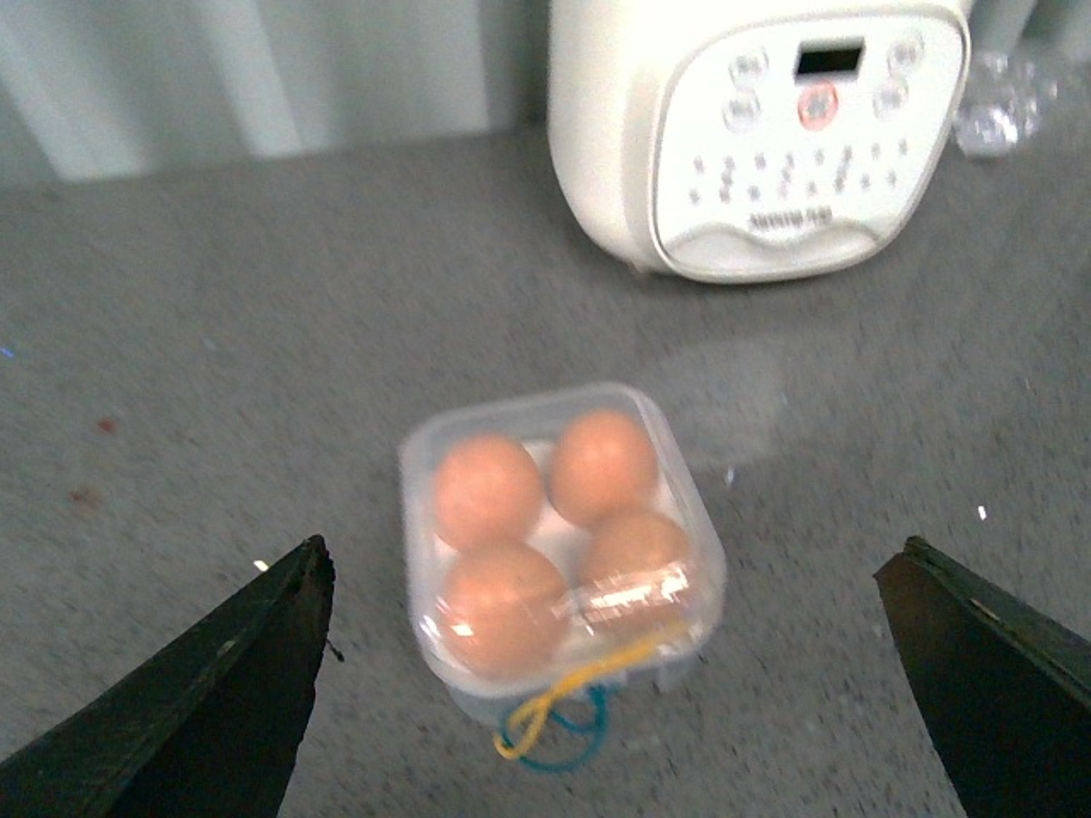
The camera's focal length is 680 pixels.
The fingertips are 5.9 inches off the countertop.
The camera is 9.4 inches above the countertop.
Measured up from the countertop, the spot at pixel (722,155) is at 3.7 inches.
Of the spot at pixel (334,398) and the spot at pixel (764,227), the spot at pixel (764,227) is higher.
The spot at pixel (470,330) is 0.0 inches above the countertop.
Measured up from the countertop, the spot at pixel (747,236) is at 1.9 inches.
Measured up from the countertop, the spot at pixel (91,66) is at 3.0 inches.
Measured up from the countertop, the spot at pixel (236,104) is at 1.6 inches.
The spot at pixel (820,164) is 3.3 inches above the countertop.
